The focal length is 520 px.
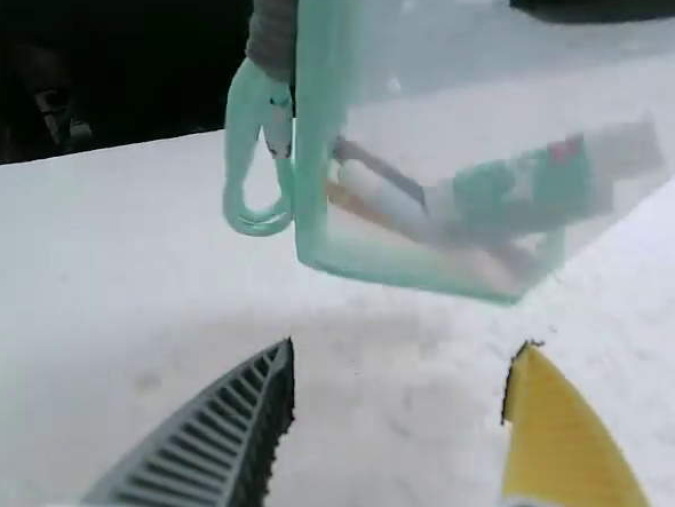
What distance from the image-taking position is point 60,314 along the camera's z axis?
1.141 feet

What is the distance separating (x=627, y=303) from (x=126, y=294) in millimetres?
343

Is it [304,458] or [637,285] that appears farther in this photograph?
[637,285]

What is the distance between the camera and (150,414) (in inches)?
11.56

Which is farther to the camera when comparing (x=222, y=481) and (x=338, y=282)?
(x=338, y=282)

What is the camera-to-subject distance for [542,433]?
0.322 ft

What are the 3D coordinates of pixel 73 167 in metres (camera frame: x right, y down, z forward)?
(-0.238, -0.078, 0.464)

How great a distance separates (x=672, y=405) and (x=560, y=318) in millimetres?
77

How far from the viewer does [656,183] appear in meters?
0.448

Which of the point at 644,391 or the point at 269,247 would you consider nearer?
the point at 644,391

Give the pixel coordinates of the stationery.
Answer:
[498, 199]

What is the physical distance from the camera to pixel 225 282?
0.368m

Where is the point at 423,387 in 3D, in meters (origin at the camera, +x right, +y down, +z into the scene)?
(0.051, 0.079, 0.307)

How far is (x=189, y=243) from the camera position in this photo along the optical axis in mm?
397

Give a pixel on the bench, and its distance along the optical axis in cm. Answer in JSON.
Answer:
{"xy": [100, 263], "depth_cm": 38.1}

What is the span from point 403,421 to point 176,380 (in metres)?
0.136

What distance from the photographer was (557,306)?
13.86 inches

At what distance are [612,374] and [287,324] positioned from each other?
0.201 m

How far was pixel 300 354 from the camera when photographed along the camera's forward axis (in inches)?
12.75
